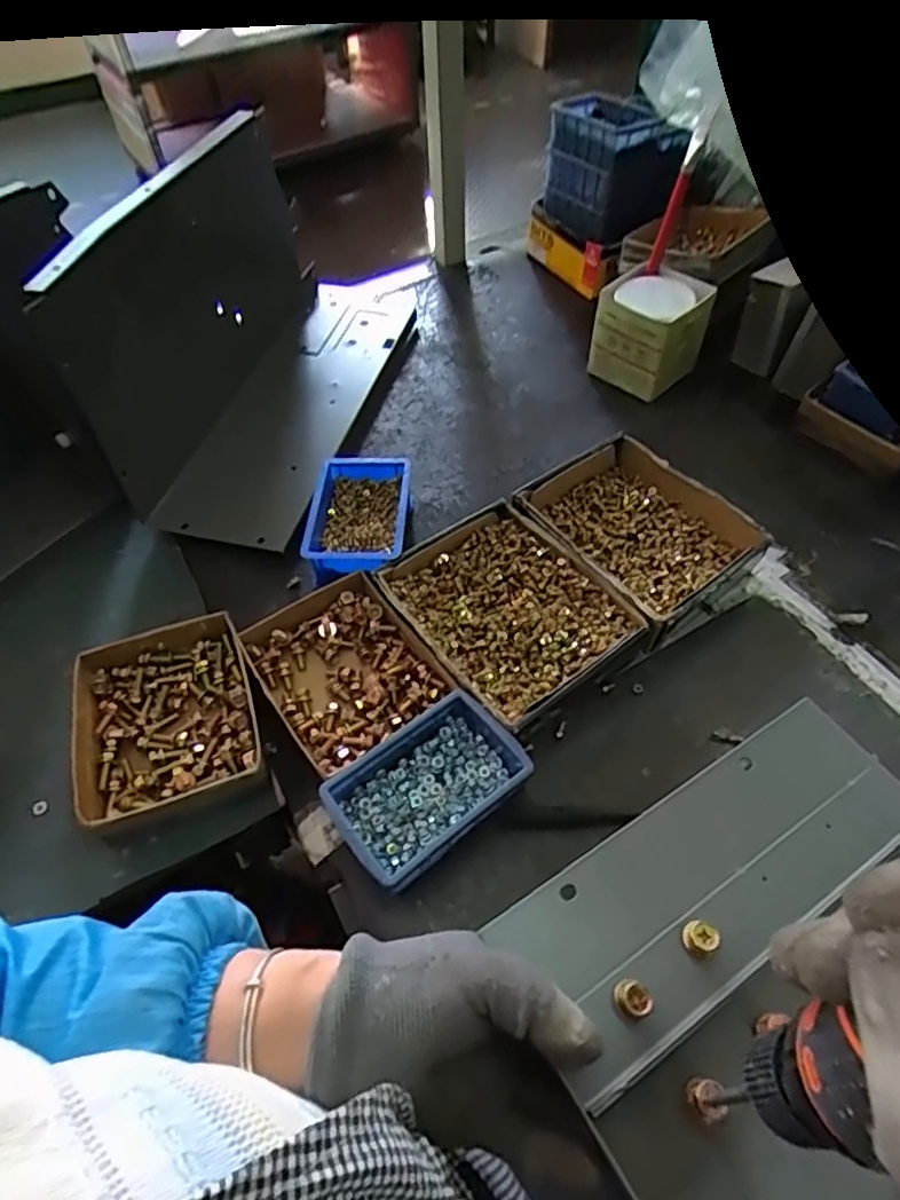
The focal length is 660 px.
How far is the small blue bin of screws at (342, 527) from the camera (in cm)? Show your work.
Opposite edges: (344, 457), (344, 575)
Actual size: about 12.3 cm
Apparent size = 575 - 457 = 118 px
Depth = focal length * actual size / apparent size = 660 * 12.3 / 118 = 68.8 cm
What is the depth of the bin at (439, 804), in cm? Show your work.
Opposite edges: (348, 848), (499, 722)
Actual size: about 15.4 cm
Apparent size = sqrt((499 - 348)^2 + (848 - 722)^2) = 197 px
Depth = focal length * actual size / apparent size = 660 * 15.4 / 197 = 51.6 cm
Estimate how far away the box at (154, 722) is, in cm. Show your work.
Opposite edges: (70, 753), (252, 700)
Actual size: about 16.2 cm
Apparent size = sqrt((252 - 70)^2 + (753 - 700)^2) = 190 px
Depth = focal length * actual size / apparent size = 660 * 16.2 / 190 = 56.3 cm
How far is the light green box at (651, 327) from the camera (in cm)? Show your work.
Opposite edges: (668, 268), (626, 394)
Actual size: about 17.2 cm
Apparent size = sqrt((668 - 626)^2 + (394 - 268)^2) = 133 px
Depth = focal length * actual size / apparent size = 660 * 17.2 / 133 = 85.4 cm
